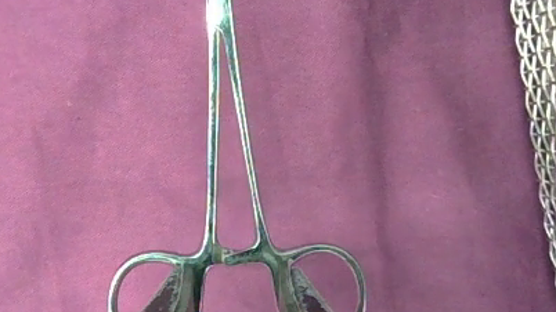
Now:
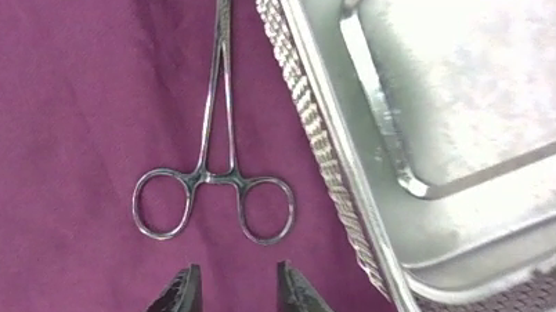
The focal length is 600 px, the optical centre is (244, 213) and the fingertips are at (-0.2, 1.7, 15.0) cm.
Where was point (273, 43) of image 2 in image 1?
[519, 26]
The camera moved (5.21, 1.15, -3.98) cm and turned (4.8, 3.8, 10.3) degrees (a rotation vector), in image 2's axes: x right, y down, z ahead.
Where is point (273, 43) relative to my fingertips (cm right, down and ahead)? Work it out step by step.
Same point in image 1: (519, 26)
Lens distortion: small
Without the rotation = (519, 26) rotated by (-4.8, -3.8, -10.3) degrees = (435, 44)
Disparity in x = 435 - 273 = 162 px
Pixels from centre = 435 - 244 = 191 px
Depth = (focal length * move right - pixels from centre * move ahead) / disparity = (600 * 5.21 - 191 * (-3.98)) / 162 = (3126 - (-760.18)) / 162 = 3886.18 / 162 = 24.0 cm
Right of the camera = (x - centre x) * depth / focal length = (273 - 244) * 24.0 / 600 = 1.2 cm
Down from the camera = (y - centre y) * depth / focal length = (43 - 213) * 24.0 / 600 = -6.8 cm
From the fingertips = (right, down, depth) - fingertips = (1.2, -6.8, 24.0) - (-0.2, 1.7, 15.0) = (1.4, -8.5, 9.0) cm
If I closed now, would that point be between the fingertips? no
